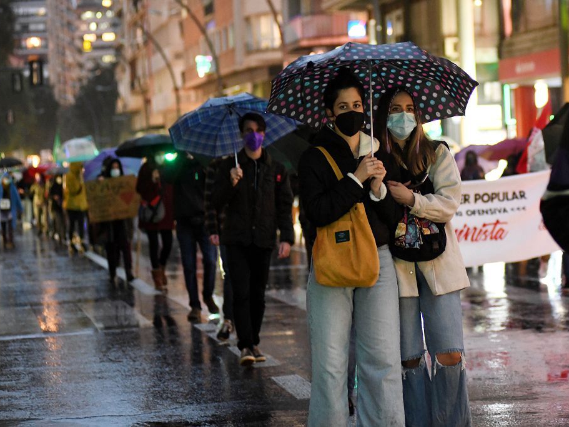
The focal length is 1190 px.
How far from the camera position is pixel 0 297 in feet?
51.0

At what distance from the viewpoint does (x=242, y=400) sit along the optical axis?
25.6 ft

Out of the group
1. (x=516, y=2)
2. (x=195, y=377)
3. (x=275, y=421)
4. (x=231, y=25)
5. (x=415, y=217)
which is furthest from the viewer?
(x=231, y=25)

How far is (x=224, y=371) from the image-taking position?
899 centimetres

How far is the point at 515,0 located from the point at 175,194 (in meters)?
23.3

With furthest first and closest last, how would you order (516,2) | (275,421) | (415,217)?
(516,2), (275,421), (415,217)

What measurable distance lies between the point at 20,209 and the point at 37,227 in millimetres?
7972

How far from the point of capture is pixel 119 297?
581 inches

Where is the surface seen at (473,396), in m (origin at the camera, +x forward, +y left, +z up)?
(7.73, -1.22, -1.18)

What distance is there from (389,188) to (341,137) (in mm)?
330

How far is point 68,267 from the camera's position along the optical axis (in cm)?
2049

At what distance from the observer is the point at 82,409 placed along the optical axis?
7.70 meters

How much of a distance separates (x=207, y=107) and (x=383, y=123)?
484 centimetres

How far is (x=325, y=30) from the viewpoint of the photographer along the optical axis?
156ft

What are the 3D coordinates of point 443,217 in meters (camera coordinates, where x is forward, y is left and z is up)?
(5.64, -0.75, -0.02)

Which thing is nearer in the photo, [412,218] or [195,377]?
[412,218]

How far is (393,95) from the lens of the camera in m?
5.77

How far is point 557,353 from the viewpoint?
9157 millimetres

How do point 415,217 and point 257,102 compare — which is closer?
point 415,217

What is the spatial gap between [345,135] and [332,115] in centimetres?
12

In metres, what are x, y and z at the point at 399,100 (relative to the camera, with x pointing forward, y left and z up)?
(5.74, -0.55, 0.54)

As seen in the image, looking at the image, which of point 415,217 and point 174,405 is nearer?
point 415,217

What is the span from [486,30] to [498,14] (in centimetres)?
60
